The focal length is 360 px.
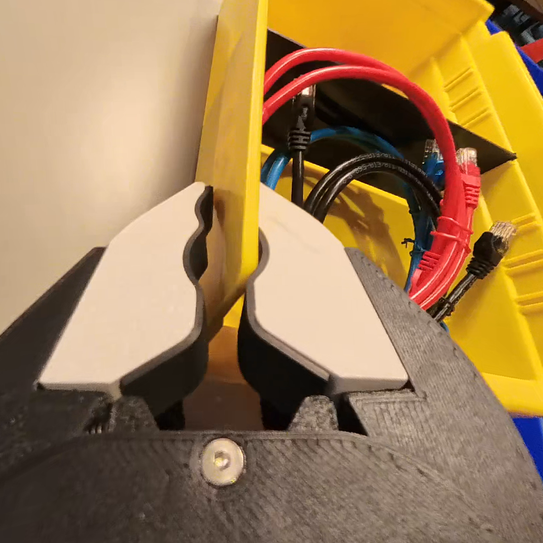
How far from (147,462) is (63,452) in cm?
1.2

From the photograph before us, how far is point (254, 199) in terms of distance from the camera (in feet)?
0.327

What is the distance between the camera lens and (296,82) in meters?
0.150

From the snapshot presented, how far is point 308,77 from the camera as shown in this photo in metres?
0.152

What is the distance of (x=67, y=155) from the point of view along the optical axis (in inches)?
6.71

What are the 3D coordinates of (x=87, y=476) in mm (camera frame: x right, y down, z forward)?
(-25, 26, 51)

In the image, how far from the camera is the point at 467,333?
25.1 centimetres

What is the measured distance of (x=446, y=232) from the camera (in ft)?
0.679

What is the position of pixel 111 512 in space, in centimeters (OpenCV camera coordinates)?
(-2.0, 2.9, 4.9)

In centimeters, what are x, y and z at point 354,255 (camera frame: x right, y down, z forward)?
(2.0, -0.6, 9.6)

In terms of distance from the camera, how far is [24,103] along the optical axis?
0.165 meters

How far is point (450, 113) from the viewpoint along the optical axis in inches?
11.48

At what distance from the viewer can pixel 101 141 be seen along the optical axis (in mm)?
183
